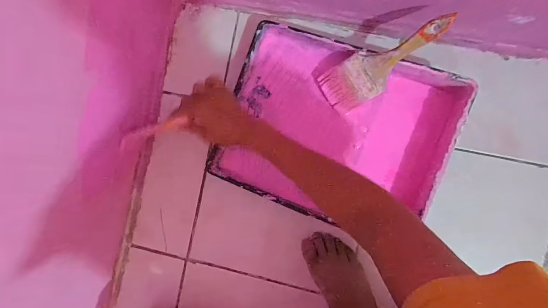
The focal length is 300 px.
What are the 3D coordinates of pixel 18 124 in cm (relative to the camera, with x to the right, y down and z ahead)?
(-32.6, -3.8, 39.0)

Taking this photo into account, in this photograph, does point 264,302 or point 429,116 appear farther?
point 264,302

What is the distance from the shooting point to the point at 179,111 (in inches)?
19.10

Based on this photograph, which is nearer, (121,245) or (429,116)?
(429,116)

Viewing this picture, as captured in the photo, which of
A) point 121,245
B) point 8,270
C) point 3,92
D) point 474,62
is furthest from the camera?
point 121,245

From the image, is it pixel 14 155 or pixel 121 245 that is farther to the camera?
pixel 121 245

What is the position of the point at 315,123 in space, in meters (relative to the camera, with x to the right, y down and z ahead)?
(0.071, -0.053, 0.519)

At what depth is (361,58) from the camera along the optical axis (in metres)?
0.464

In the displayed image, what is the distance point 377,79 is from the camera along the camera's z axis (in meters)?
0.467

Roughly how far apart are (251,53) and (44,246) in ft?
1.463

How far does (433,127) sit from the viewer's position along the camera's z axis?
1.536ft

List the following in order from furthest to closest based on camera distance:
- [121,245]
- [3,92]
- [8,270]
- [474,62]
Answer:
1. [121,245]
2. [474,62]
3. [8,270]
4. [3,92]

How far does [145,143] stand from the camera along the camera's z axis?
0.568m

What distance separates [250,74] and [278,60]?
0.180 feet

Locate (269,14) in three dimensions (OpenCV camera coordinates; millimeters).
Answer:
(-9, -255, 556)

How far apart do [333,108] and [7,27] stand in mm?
435

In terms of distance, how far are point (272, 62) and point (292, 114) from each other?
95 millimetres

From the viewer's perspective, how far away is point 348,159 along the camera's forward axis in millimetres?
519

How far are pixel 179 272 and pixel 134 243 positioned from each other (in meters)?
0.103

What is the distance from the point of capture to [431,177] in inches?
17.78

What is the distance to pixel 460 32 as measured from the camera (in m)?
0.535

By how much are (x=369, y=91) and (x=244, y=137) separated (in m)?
0.214

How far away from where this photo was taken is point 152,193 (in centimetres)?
58.2
